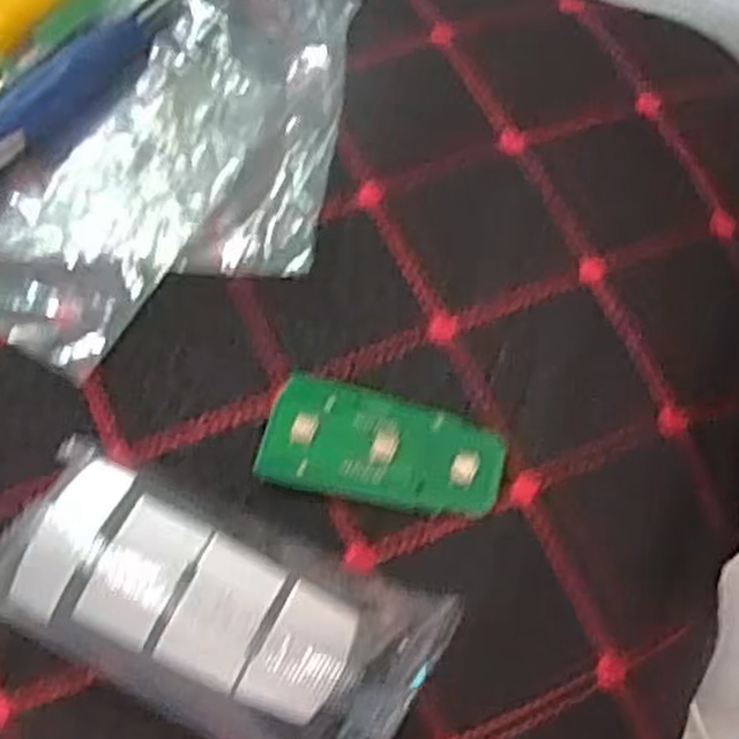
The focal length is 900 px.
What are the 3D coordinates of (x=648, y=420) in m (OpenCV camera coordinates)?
(0.066, 0.012, 0.211)

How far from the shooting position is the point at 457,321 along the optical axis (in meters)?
0.220

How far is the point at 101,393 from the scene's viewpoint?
21.1 centimetres

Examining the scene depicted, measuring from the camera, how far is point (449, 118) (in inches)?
9.81

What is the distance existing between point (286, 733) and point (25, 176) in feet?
0.532

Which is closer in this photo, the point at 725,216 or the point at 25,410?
the point at 25,410

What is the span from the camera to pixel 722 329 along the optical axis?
0.232m

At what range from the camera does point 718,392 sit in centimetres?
22.3

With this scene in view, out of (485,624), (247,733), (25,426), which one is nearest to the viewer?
(247,733)

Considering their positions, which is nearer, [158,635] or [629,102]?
[158,635]

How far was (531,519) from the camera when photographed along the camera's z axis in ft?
0.651

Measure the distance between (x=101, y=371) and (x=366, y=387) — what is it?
0.063 metres

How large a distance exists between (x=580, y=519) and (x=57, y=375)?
4.97 inches

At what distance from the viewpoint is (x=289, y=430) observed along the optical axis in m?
0.205

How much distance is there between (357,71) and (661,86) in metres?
0.085

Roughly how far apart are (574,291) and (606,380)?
0.96 inches

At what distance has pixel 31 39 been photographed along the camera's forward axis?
24.9cm

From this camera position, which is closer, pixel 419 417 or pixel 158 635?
pixel 158 635

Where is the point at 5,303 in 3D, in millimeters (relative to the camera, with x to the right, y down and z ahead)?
(-90, -16, 223)

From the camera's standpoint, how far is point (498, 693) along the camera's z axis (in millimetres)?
182

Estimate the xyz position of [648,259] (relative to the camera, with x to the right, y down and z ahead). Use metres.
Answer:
(0.071, -0.028, 0.231)

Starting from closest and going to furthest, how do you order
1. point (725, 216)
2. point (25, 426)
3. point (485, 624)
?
point (485, 624), point (25, 426), point (725, 216)
